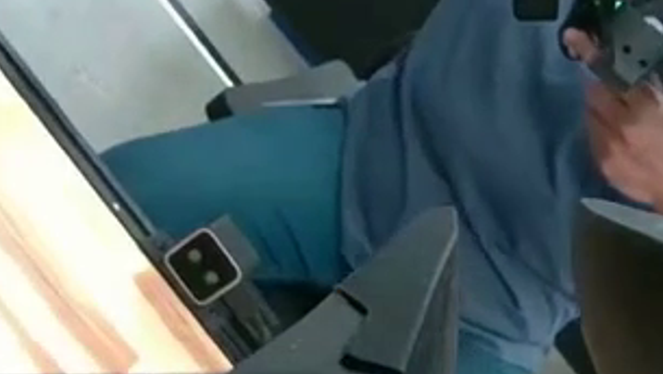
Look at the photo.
<question>what depth is the spot at x=383, y=229 at
Report lengths in centimeters.</question>
<answer>74</answer>
<question>Say whether the spot at x=27, y=190 is located less than 22 cm from the camera that shot this. (yes/no)</question>
<answer>No</answer>
<question>What's the straight distance from the spot at x=146, y=25 over to the spot at x=131, y=59 in centimeters?</question>
<answer>17</answer>
<question>please estimate depth for the spot at x=146, y=25
Report lengths in centimeters.</question>
<answer>194</answer>
<question>Is the spot at x=251, y=66 more than 460 cm from where the picture was taken? (yes/no)</question>
<answer>No</answer>
<question>Is the spot at x=79, y=40 or the spot at x=14, y=133 the nearer one?</question>
<answer>spot at x=14, y=133</answer>
<question>Taking depth into account, what's the distance between the spot at x=14, y=133 and the spot at x=383, y=229 in centimeters?</question>
<answer>36</answer>
